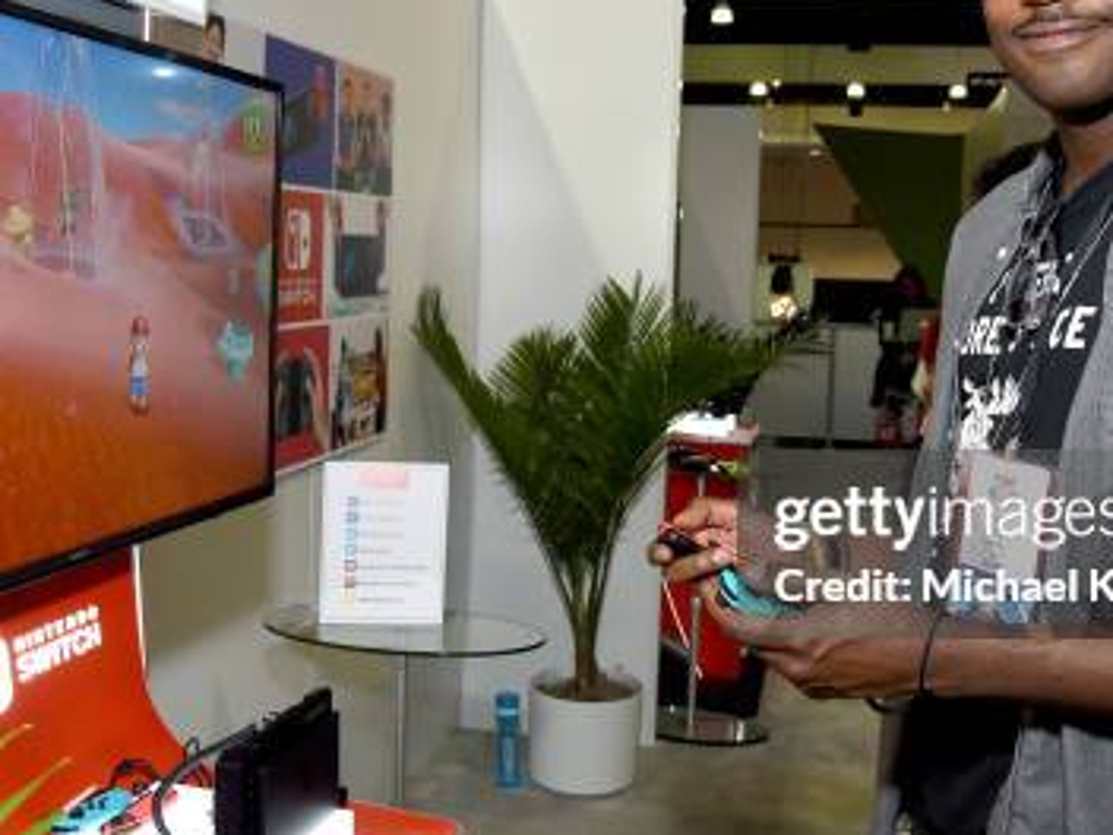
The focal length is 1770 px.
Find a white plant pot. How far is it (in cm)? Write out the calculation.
Location: (583, 738)
Opposite edges: (529, 735), (633, 741)
Size in the image = sqrt((633 - 529)**2 + (741 - 735)**2) = 104 px
True size ~ 20.2 cm
Distance from the camera = focal length * true size / size in the image = 1770 * 20.2 / 104 = 343.8 cm
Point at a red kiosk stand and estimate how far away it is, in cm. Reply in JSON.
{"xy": [67, 735], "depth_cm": 181.0}
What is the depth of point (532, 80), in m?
3.780
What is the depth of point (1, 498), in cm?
169.6
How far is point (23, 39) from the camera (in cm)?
168.5
